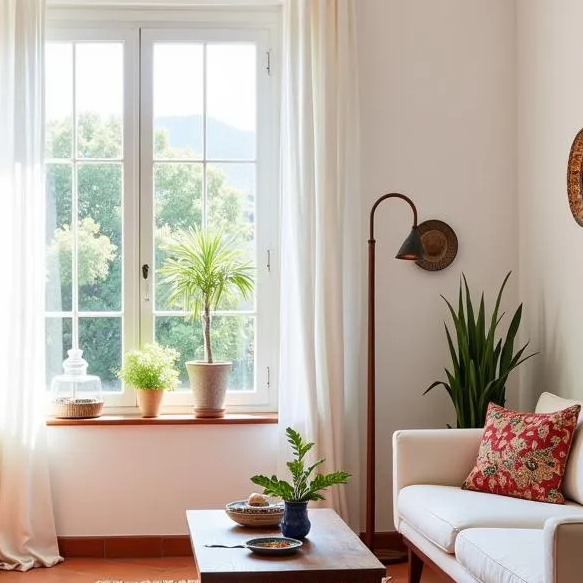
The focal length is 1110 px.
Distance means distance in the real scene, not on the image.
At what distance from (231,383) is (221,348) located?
0.19 m

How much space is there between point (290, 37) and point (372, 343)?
150 cm

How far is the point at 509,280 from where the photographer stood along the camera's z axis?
5.49 metres

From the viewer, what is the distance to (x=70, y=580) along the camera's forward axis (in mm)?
4812

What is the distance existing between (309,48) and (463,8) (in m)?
0.81

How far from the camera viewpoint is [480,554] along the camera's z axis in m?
3.51

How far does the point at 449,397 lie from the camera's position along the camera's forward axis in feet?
17.8

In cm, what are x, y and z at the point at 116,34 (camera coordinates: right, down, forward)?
(-89, -131, 570)

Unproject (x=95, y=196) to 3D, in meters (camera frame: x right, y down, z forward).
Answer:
(-0.99, -0.48, 5.64)

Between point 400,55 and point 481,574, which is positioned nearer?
point 481,574

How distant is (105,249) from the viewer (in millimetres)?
5630

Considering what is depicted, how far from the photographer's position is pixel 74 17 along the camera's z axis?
18.7ft

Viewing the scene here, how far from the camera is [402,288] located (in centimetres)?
541

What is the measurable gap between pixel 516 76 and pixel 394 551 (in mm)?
2383

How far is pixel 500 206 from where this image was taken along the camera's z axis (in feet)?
18.0

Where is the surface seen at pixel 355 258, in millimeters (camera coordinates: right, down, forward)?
(306, -158, 5343)

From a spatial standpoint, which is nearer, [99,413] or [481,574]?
[481,574]

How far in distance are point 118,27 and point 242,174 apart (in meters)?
0.98

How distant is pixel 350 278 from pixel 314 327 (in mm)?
314

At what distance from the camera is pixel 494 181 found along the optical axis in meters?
5.49

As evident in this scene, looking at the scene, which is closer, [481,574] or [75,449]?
[481,574]
